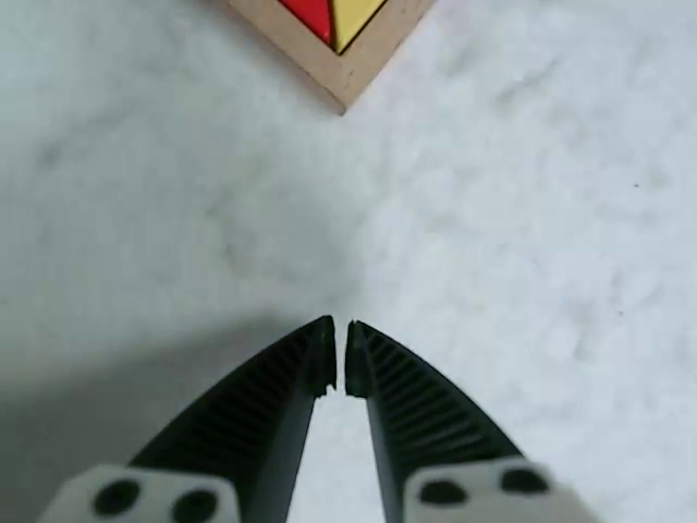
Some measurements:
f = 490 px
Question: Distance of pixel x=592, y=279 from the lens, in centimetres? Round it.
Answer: 17 centimetres.

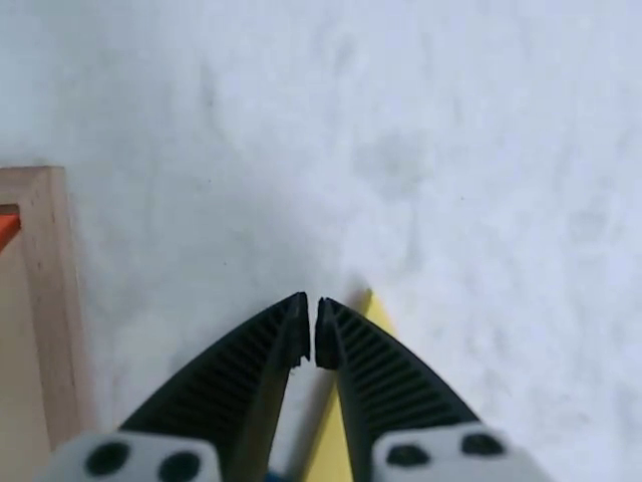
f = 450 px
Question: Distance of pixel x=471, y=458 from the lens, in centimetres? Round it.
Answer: 7 centimetres.

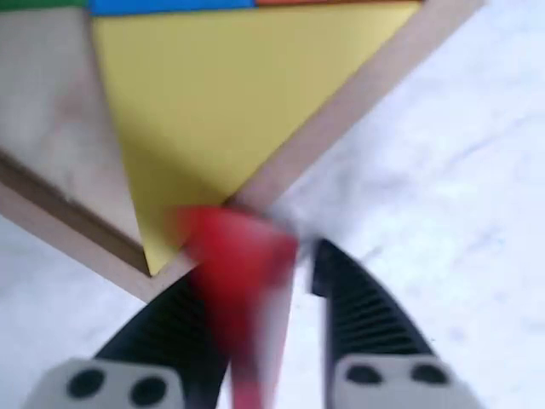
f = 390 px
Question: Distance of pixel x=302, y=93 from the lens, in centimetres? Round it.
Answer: 11 centimetres.

